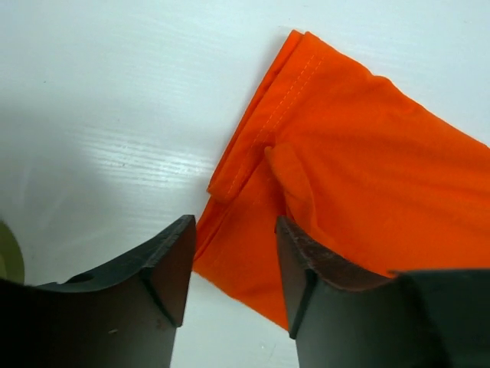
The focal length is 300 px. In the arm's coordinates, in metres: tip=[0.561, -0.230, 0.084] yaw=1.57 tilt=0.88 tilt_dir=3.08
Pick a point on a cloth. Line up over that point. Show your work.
Cloth: pixel (331, 149)
Spot straight below the gripper: (232, 210)
Offset right in the picture ≈ 0.070 m
Offset up in the picture ≈ 0.041 m
Picture right, in the arm's axes = (cos(yaw), sin(yaw)) = (cos(1.57), sin(1.57)) = (0.001, 1.000)
Picture up, in the arm's axes = (-sin(yaw), cos(yaw)) = (-1.000, 0.001)
Move = offset right · picture right + offset up · picture up = 0.070 · (0.001, 1.000) + 0.041 · (-1.000, 0.001) = (-0.041, 0.070) m
New position = tip + move = (0.561, -0.230) + (-0.041, 0.070) = (0.520, -0.160) m
Length of the move = √((-0.041)² + 0.070²) = 0.081 m
Lined up before moving (within 0.02 m)? 0.081 ≥ 0.02, so no
